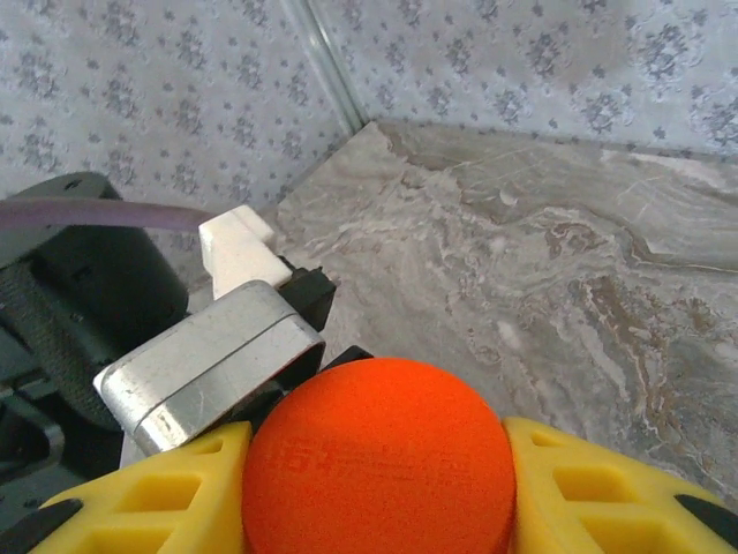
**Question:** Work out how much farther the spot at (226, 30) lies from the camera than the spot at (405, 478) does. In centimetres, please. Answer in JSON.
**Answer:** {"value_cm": 55}

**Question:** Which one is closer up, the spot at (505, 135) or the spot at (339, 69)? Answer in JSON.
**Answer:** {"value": "spot at (505, 135)"}

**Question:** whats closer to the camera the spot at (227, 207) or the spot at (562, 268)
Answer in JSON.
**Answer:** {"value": "spot at (562, 268)"}

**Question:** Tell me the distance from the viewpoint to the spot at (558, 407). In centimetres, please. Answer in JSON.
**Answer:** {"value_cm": 33}

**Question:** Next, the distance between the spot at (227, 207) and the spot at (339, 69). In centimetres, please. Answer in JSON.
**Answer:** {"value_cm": 29}

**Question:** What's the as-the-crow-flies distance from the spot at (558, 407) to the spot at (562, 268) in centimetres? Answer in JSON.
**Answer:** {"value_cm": 14}

